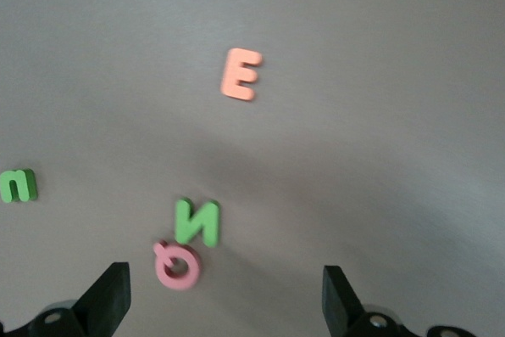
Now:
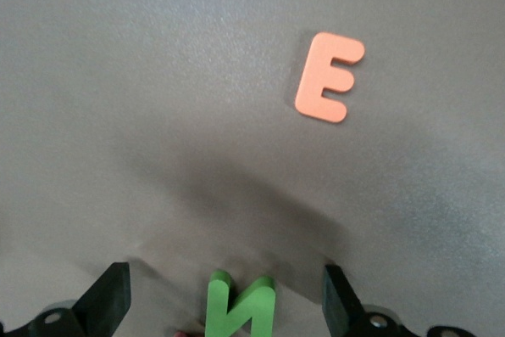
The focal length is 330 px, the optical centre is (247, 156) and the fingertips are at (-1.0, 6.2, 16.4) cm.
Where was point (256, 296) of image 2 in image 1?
[206, 210]
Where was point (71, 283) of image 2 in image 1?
[93, 210]
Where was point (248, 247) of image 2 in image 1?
[201, 181]
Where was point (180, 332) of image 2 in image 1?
[161, 238]
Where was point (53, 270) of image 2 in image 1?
[82, 202]
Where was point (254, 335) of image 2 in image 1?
[206, 236]
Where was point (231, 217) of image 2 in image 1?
[189, 162]
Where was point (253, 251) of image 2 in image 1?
[204, 184]
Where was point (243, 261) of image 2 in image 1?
[198, 190]
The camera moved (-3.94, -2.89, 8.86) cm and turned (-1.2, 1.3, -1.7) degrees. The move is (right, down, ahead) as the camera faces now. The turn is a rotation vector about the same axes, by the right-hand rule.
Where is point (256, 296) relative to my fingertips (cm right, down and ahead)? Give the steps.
In image 1: (206, 210)
Lens distortion: small
Without the rotation = (206, 210) rotated by (1.2, -1.3, 1.7) degrees = (197, 202)
Disparity in y = 202 − 296 = -94 px
Pixels from centre = 202 − 156 = 46 px
Depth = (focal length × move down − pixels from centre × move ahead) / disparity = (330 × (-2.89) − 46 × 8.86) / (-94) = (-953.7 − 407.56) / (-94) = -1361.26 / (-94) = 14.5 cm
Right of the camera = (x − centre x) × depth / focal length = (256 − 247) × 14.5 / 330 = 0.4 cm
Down from the camera = (y − centre y) × depth / focal length = (296 − 156) × 14.5 / 330 = 6.2 cm
Offset = (right, down, depth) − fingertips = (0.4, 6.2, 14.5) − (-1.0, 6.2, 16.4) = (1.4, 0.0, -1.9) cm
Between the fingers? yes
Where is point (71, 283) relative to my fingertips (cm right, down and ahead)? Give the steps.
In image 1: (93, 210)
Lens distortion: small
Without the rotation = (93, 210) rotated by (1.2, -1.3, 1.7) degrees = (83, 199)
Disparity in y = 199 − 283 = -84 px
Pixels from centre = 199 − 156 = 43 px
Depth = (focal length × move down − pixels from centre × move ahead) / disparity = (330 × (-2.89) − 43 × 8.86) / (-84) = (-953.7 − 380.98) / (-84) = -1334.68 / (-84) = 15.9 cm
Right of the camera = (x − centre x) × depth / focal length = (71 − 247) × 15.9 / 330 = -8.5 cm
Down from the camera = (y − centre y) × depth / focal length = (283 − 156) × 15.9 / 330 = 6.1 cm
Offset = (right, down, depth) − fingertips = (-8.5, 6.1, 15.9) − (-1.0, 6.2, 16.4) = (-7.5, -0.1, -0.5) cm
Between the fingers? no
